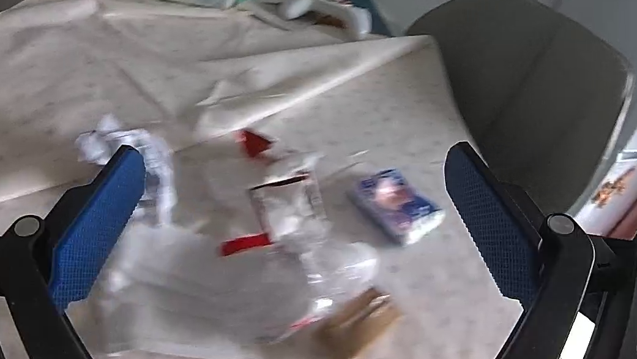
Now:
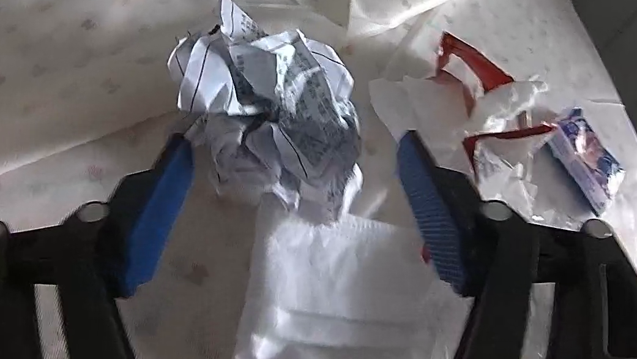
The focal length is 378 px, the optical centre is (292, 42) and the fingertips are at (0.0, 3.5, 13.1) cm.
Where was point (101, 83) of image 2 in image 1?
[54, 160]
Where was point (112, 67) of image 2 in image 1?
[61, 153]
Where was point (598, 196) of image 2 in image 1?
[392, 230]
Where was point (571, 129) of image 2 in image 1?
[367, 183]
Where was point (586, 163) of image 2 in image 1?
[380, 206]
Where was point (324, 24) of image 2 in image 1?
[179, 130]
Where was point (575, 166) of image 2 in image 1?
[367, 209]
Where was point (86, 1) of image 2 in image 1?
[48, 120]
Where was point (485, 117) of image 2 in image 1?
[269, 176]
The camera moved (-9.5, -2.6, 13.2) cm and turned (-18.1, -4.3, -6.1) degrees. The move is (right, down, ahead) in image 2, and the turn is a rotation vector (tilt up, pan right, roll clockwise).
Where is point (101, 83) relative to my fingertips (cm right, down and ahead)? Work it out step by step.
In image 1: (54, 160)
Lens distortion: too large to triangulate
Depth ≈ 14.7 cm
Right of the camera ≈ -8.2 cm
Down from the camera ≈ 1.8 cm
Offset = (right, down, depth) - fingertips = (-8.2, 1.8, 14.7) - (0.0, 3.5, 13.1) = (-8.2, -1.7, 1.6) cm
Is that point where the fingertips would close? no
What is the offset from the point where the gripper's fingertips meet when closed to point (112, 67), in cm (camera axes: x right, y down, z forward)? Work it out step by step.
In image 1: (61, 153)
Lens distortion: too large to triangulate
Depth ≈ 15.4 cm
Right of the camera ≈ -8.0 cm
Down from the camera ≈ 1.1 cm
Offset = (right, down, depth) - fingertips = (-8.0, 1.1, 15.4) - (0.0, 3.5, 13.1) = (-8.0, -2.4, 2.3) cm
Is that point where the fingertips would close? no
